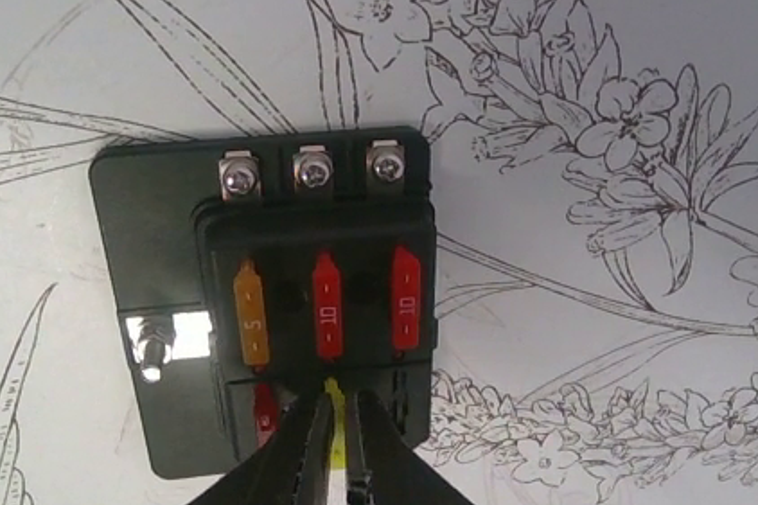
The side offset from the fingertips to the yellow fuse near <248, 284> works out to 1.3 centimeters to the left.
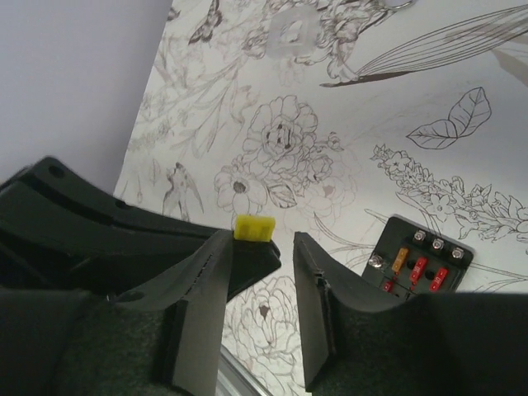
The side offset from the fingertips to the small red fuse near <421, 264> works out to 12.2 centimeters to the right.
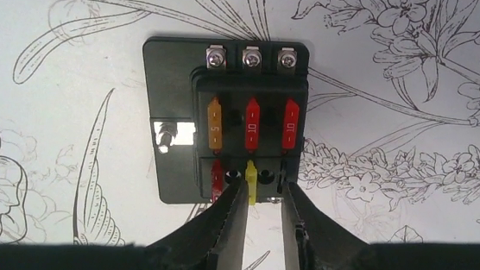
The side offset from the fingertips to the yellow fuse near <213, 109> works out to 1.7 centimeters to the left.
